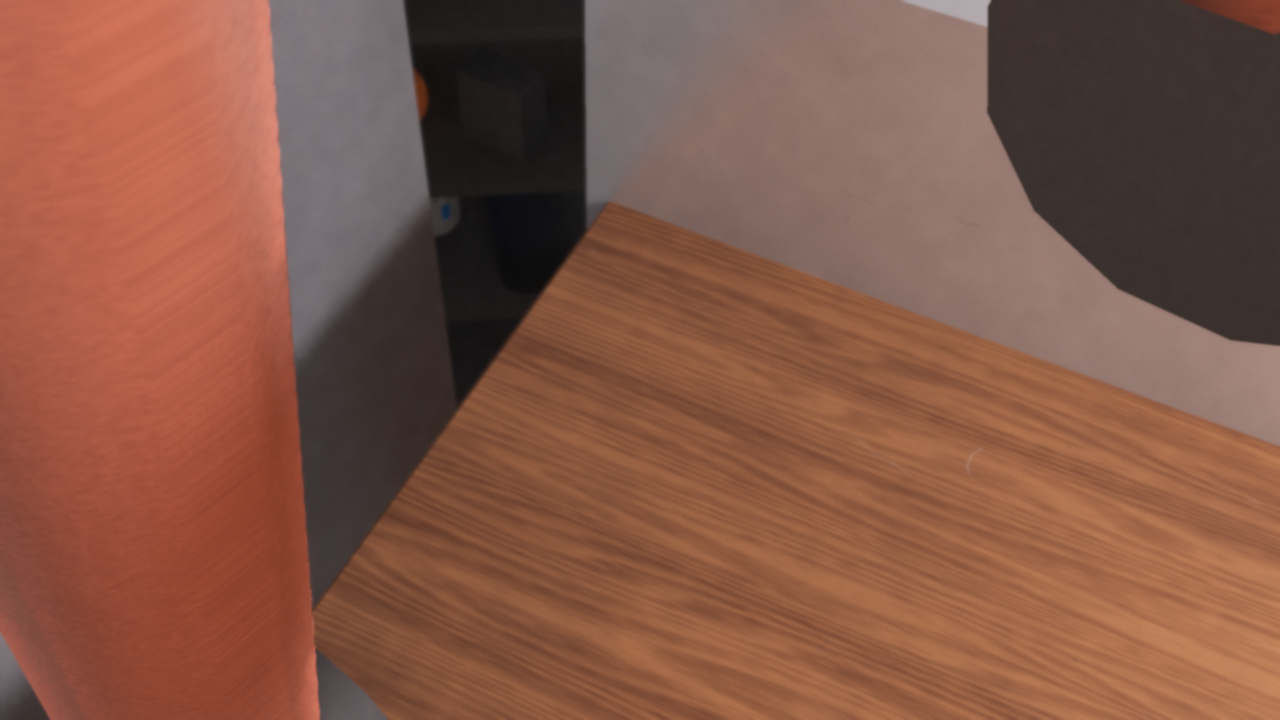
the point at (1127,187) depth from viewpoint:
16.2 centimeters
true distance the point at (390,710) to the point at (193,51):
37.7 centimeters
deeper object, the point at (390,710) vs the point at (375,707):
the point at (390,710)
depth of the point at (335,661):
46.9 centimeters
